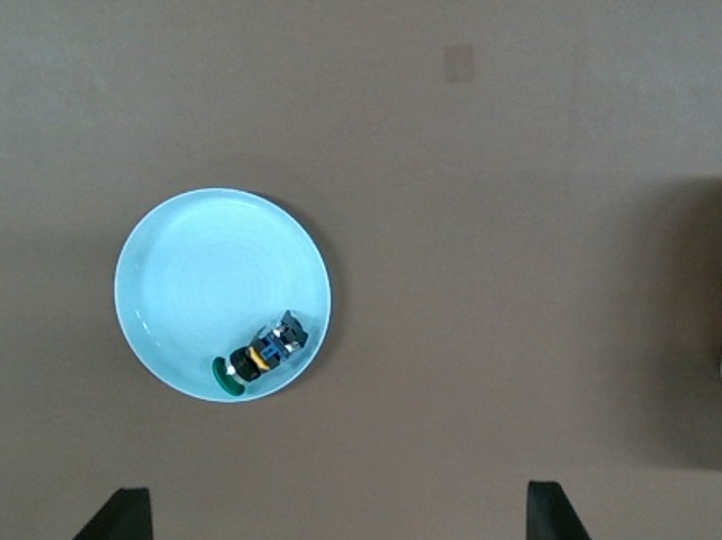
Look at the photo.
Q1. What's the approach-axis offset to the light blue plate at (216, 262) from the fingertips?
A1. Measured along the approach axis, the fingertips are short of the light blue plate at (216, 262) by 15in.

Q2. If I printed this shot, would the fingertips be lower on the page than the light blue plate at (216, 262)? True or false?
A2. True.

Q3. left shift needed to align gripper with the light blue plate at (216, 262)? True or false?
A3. true

